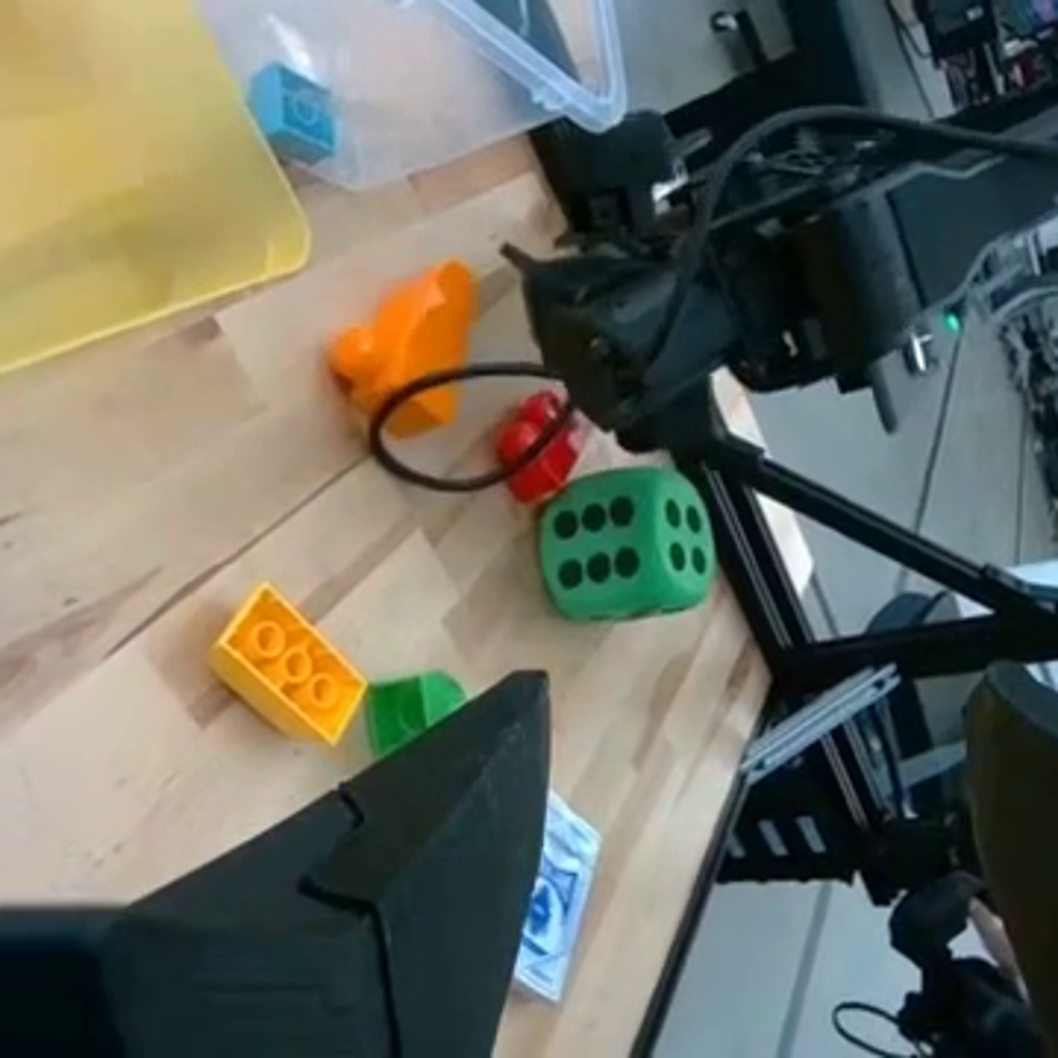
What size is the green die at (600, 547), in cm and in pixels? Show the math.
Actual size ≈ 10.3 cm
Edge pixels: (539, 557), (710, 530)
Size in pixels = √((710 − 539)² + (557 − 530)²) = 173 px
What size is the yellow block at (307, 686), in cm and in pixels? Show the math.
Actual size ≈ 6.2 cm
Edge pixels: (232, 622), (348, 721)
Size in pixels = √((348 − 232)² + (721 − 622)²) = 153 px
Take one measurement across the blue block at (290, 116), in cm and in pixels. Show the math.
Actual size ≈ 3.9 cm
Edge pixels: (290, 72), (290, 160)
Size in pixels = 160 − 72 = 88 px
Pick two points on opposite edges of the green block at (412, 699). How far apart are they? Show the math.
Actual size ≈ 4.2 cm
Edge pixels: (369, 728), (447, 676)
Size in pixels = √((447 − 369)² + (728 − 676)²) = 94 px
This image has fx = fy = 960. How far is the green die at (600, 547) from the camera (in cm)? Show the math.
Depth = focal length × actual size / size in pixels = 960 × 10.3 / 173 = 57.2 cm
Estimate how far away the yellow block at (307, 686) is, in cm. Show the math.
Depth = focal length × actual size / size in pixels = 960 × 6.2 / 153 = 38.9 cm
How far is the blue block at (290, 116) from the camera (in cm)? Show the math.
Depth = focal length × actual size / size in pixels = 960 × 3.9 / 88 = 42.5 cm
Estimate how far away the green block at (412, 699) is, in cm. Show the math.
Depth = focal length × actual size / size in pixels = 960 × 4.2 / 94 = 42.9 cm
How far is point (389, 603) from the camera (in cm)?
45.1
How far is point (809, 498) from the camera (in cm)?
71.4
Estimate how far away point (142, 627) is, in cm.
34.3
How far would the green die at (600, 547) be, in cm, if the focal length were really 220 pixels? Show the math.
Depth = focal length × actual size / size in pixels = 220 × 10.3 / 173 = 13.1 cm
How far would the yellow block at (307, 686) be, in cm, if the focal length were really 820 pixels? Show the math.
Depth = focal length × actual size / size in pixels = 820 × 6.2 / 153 = 33.2 cm
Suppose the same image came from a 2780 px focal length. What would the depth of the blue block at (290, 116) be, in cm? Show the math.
Depth = focal length × actual size / size in pixels = 2780 × 3.9 / 88 = 123.2 cm
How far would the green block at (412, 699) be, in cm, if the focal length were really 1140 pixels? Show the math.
Depth = focal length × actual size / size in pixels = 1140 × 4.2 / 94 = 50.9 cm
